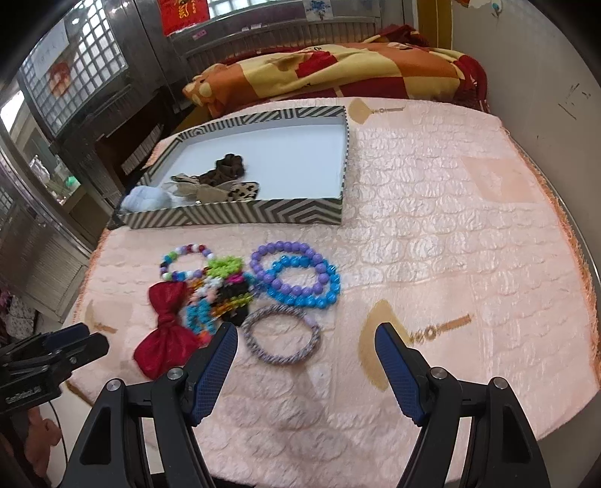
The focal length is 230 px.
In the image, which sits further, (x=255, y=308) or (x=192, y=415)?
(x=255, y=308)

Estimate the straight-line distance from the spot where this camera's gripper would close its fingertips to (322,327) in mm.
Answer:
57

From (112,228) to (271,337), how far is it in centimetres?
36.1

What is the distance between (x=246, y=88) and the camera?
34.6cm

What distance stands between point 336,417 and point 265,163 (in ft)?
1.024

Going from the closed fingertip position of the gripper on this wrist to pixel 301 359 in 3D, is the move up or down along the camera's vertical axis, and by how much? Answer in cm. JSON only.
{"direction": "down", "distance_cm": 3.6}

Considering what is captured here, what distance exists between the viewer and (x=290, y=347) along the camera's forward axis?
178mm

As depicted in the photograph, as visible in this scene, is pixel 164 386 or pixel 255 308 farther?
pixel 255 308

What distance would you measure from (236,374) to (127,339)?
151 mm

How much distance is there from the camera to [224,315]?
18.6 cm

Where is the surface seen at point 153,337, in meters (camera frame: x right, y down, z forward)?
(-0.143, 0.068, 0.182)

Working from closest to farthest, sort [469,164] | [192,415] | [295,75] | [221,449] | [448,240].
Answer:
[192,415] → [221,449] → [448,240] → [469,164] → [295,75]

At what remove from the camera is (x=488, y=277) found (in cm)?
17.5

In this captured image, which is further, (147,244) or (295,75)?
(295,75)

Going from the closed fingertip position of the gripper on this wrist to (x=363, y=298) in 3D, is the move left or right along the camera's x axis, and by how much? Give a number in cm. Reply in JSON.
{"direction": "right", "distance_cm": 5.0}

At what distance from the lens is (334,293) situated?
0.191 meters

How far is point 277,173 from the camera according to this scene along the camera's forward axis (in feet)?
0.932

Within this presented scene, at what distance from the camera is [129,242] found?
10.88 inches

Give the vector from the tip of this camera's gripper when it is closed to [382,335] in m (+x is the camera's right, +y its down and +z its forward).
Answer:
(0.037, -0.003, -0.026)

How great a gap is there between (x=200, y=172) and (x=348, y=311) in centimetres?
30.5

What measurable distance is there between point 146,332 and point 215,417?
12.0cm

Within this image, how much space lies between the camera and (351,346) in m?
0.171

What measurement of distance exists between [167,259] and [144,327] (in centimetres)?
8.5

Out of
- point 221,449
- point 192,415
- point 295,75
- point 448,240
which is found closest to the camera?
point 192,415

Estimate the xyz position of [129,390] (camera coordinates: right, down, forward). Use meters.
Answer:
(-0.067, 0.048, 0.061)

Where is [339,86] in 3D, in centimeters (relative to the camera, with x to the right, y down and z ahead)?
(7.3, -35.5, 35.3)

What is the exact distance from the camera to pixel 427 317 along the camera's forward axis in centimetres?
17.1
